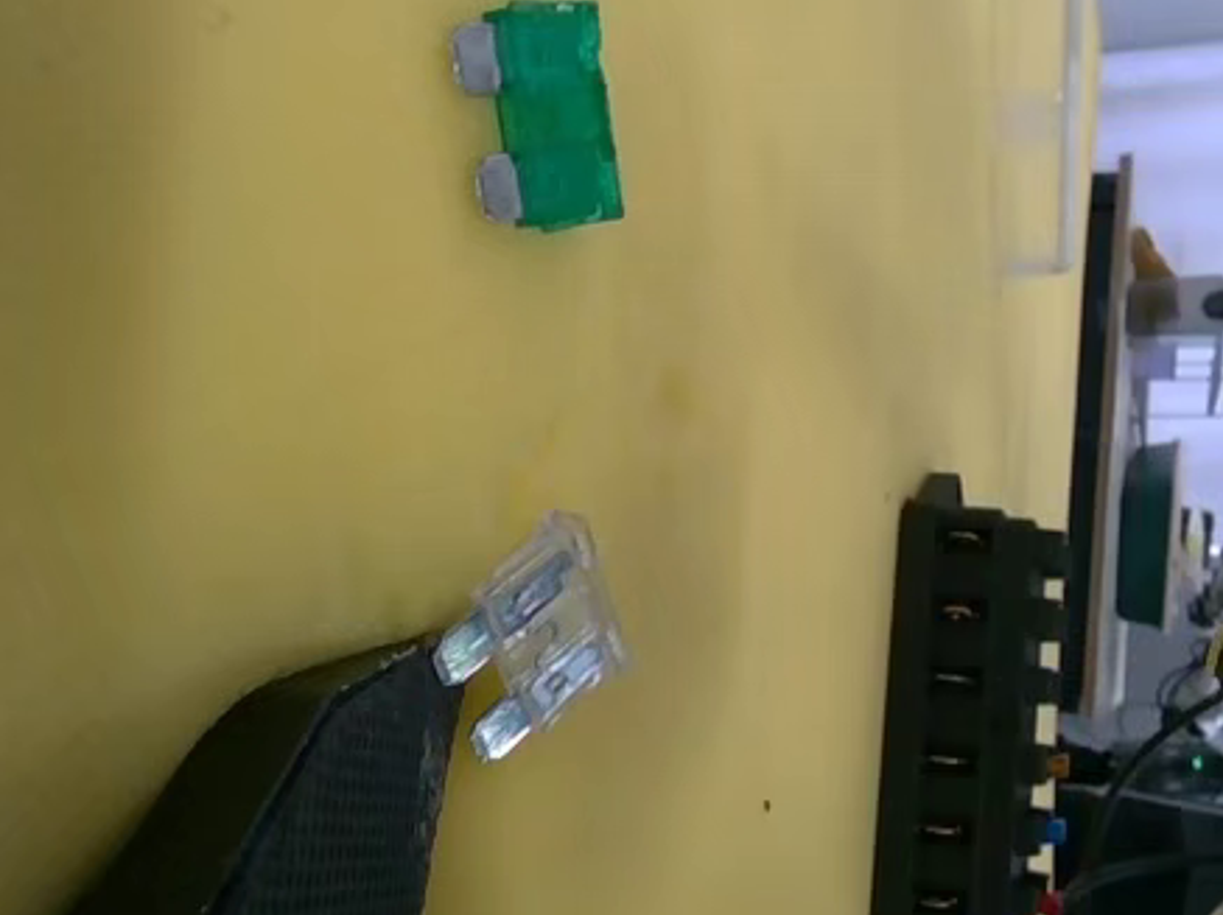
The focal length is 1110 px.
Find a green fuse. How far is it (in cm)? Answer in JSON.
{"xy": [544, 152], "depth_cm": 9.5}
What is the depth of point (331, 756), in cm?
7.0
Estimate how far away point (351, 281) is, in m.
0.082
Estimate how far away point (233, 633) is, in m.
0.072
